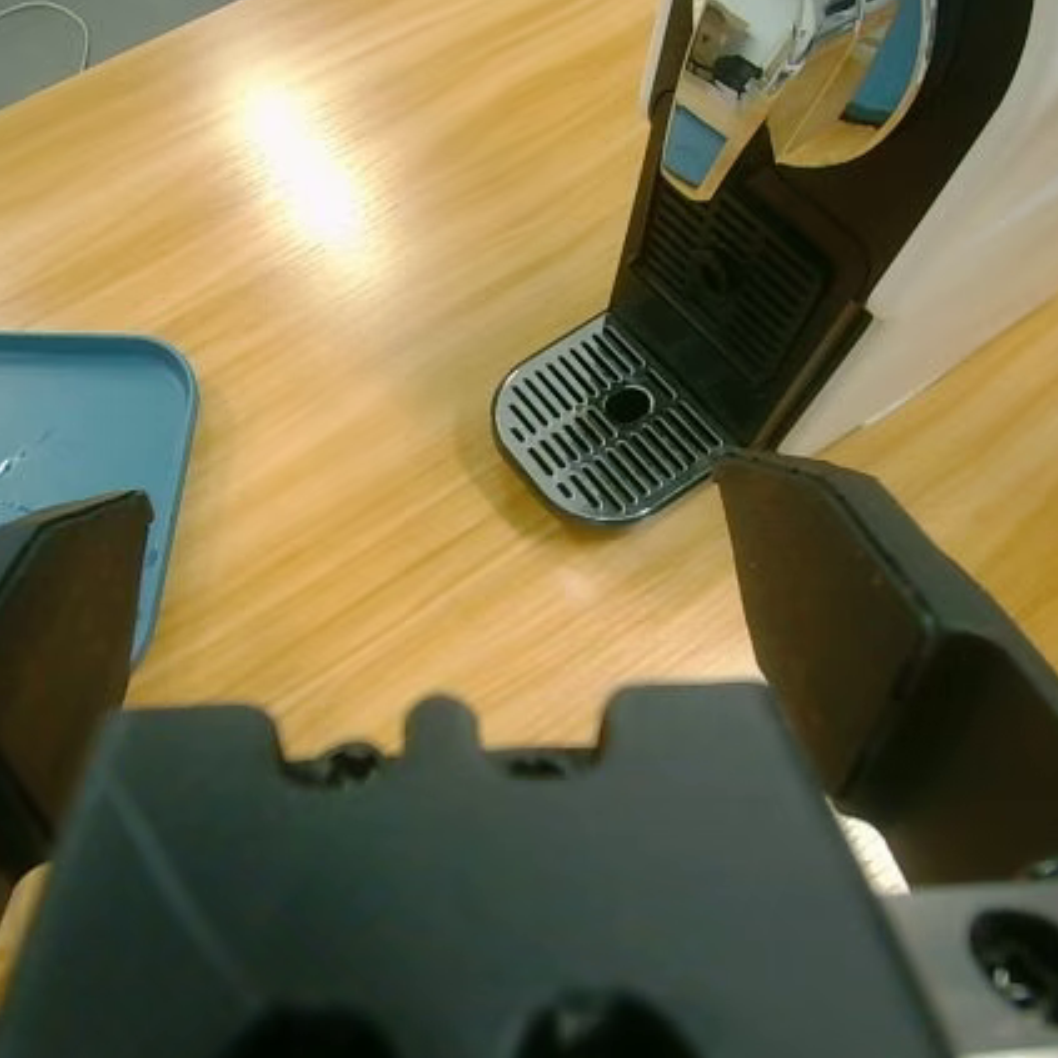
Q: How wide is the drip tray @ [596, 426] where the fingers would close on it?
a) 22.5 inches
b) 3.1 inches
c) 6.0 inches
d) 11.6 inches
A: b
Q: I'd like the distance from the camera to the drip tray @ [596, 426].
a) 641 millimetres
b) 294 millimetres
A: b
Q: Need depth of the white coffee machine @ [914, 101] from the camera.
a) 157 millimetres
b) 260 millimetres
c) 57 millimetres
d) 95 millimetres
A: a
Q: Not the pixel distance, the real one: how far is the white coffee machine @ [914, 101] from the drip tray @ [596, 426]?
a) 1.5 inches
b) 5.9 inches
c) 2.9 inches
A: b
